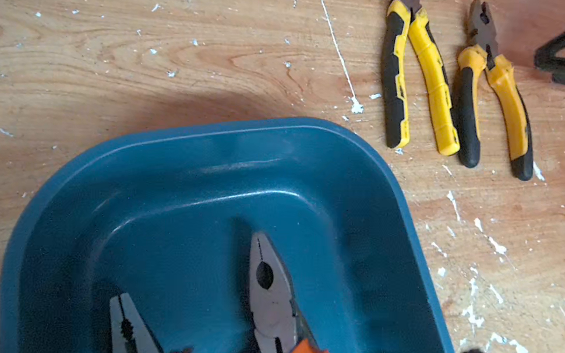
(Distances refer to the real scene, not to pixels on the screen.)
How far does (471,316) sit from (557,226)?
0.403ft

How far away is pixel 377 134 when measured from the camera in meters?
0.283

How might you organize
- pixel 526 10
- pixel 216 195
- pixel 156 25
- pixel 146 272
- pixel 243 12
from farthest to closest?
pixel 526 10
pixel 243 12
pixel 156 25
pixel 216 195
pixel 146 272

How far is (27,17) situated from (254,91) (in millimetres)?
135

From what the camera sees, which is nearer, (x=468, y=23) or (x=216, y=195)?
(x=216, y=195)

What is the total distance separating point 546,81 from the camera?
36.4cm

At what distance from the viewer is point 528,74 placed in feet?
1.175

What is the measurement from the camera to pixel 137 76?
0.243 meters

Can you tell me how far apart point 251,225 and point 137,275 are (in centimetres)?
6.4

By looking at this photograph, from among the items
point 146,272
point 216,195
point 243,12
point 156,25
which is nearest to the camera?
point 146,272

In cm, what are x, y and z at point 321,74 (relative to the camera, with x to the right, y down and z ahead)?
(3.0, -7.1, 28.4)

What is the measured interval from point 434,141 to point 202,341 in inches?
8.25

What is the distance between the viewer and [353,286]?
0.233 meters

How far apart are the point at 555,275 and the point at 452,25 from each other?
8.61 inches

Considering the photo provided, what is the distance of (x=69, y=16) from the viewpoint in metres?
0.241

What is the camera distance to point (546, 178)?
1.057 feet

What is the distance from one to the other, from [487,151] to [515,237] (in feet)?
0.222

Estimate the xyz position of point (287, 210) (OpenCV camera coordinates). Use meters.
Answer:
(0.004, 0.019, 0.243)

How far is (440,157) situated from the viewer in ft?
0.965

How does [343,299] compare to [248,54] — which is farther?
[248,54]

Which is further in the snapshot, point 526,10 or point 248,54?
point 526,10

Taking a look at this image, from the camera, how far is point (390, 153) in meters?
0.281

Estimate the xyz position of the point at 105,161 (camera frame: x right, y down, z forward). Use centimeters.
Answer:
(-6.9, -0.6, 16.2)
